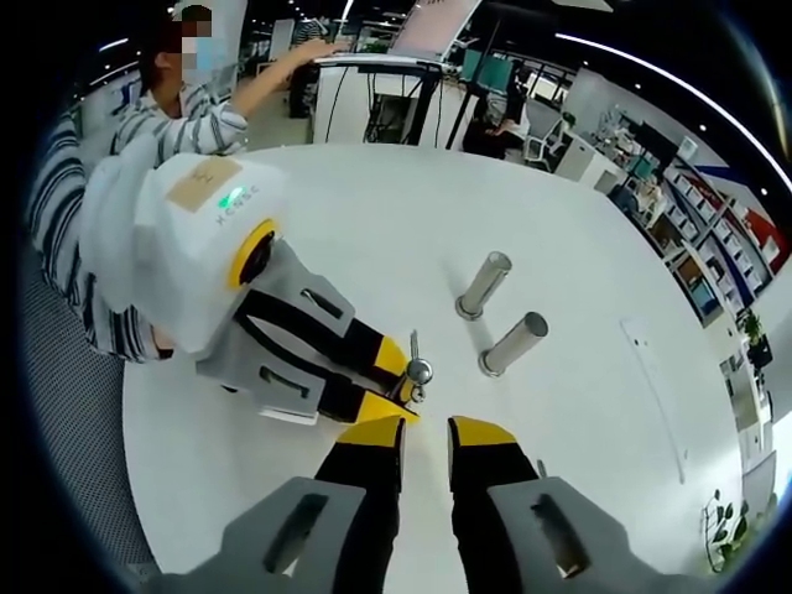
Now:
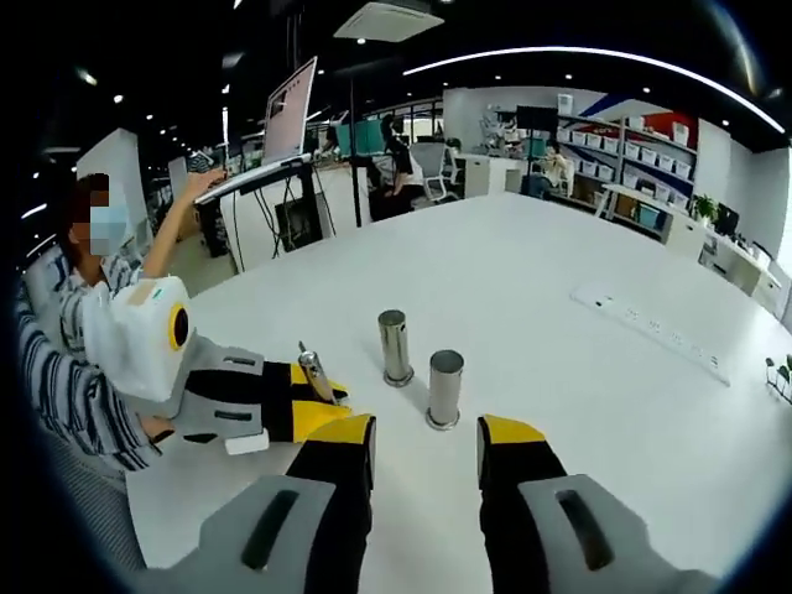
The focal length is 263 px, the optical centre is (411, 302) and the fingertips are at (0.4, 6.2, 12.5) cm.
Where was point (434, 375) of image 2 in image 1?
[518, 330]
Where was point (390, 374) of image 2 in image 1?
[463, 304]
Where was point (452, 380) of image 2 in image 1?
[530, 341]
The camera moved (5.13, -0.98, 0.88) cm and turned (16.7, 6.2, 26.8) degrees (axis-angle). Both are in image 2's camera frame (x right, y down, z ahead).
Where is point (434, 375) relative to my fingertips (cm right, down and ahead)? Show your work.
Match in image 1: (518, 330)
Lens distortion: too large to triangulate
Depth by eye ≈ 15.0 cm
Right of the camera ≈ 1.4 cm
Down from the camera ≈ 4.3 cm
From the fingertips = (right, down, depth) − fingertips = (1.4, 4.3, 15.0) − (0.4, 6.2, 12.5) = (1.0, -1.9, 2.5) cm
Between the fingers? no
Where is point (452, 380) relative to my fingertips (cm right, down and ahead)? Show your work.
Match in image 1: (530, 341)
Lens distortion: too large to triangulate
Depth by eye ≈ 14.7 cm
Right of the camera ≈ 2.4 cm
Down from the camera ≈ 4.5 cm
From the fingertips = (right, down, depth) − fingertips = (2.4, 4.5, 14.7) − (0.4, 6.2, 12.5) = (2.0, -1.7, 2.2) cm
Between the fingers? no
